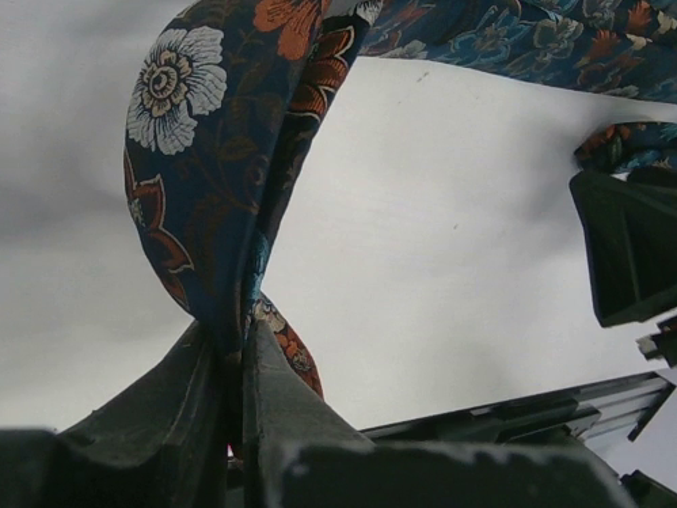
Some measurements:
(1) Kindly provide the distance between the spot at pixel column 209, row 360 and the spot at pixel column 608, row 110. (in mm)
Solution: Approx. 283 millimeters
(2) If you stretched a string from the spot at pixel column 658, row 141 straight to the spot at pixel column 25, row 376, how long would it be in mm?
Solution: Approx. 339 millimeters
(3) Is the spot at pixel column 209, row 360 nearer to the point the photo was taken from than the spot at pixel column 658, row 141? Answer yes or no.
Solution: Yes
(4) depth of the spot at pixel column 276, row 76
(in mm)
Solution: Approx. 110 millimeters
